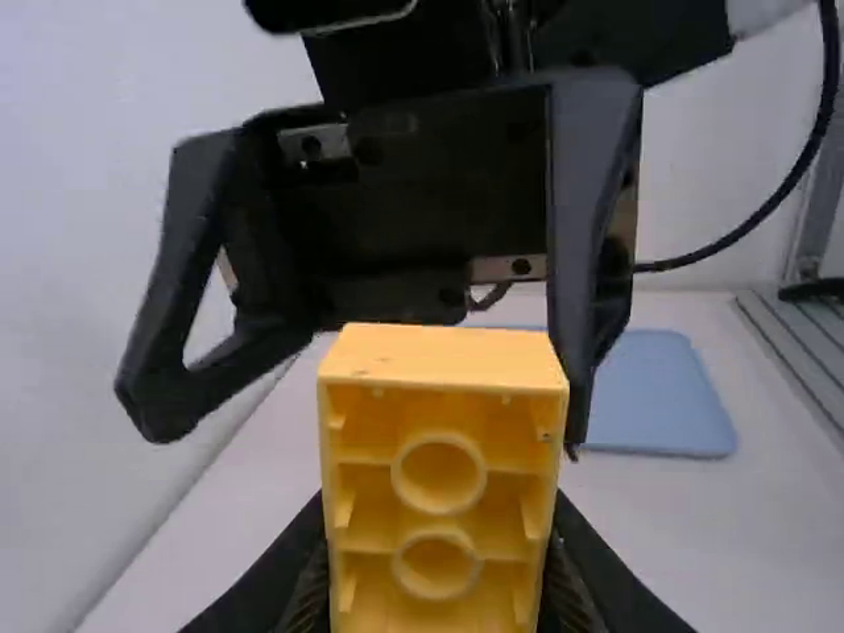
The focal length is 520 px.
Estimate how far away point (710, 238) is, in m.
0.826
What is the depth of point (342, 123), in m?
0.150
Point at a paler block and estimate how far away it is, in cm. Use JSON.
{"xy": [443, 418], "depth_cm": 6.9}
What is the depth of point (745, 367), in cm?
68.5
